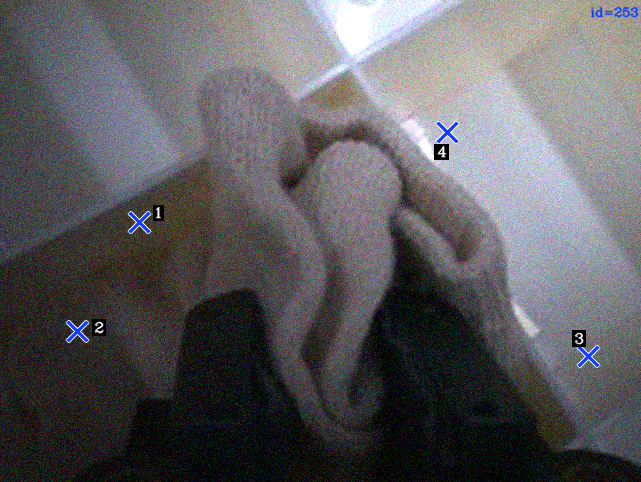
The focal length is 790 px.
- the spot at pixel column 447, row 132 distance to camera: 160 mm
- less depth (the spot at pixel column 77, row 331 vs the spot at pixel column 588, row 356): The spot at pixel column 77, row 331
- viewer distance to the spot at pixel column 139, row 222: 101 mm
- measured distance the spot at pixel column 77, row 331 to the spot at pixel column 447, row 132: 83 mm
